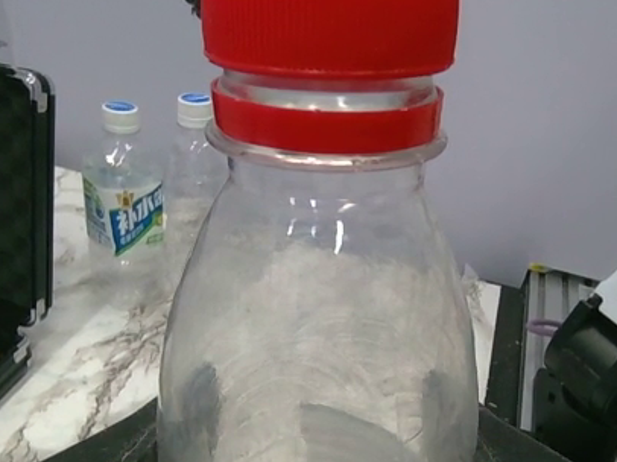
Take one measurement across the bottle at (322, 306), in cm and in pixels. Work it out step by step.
Real span ≈ 4.6 cm
Endpoints: (172, 306), (467, 306)
Apparent span = 467 - 172 = 295 px
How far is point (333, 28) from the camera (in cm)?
6.3
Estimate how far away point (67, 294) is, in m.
0.609
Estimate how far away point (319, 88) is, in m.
0.068
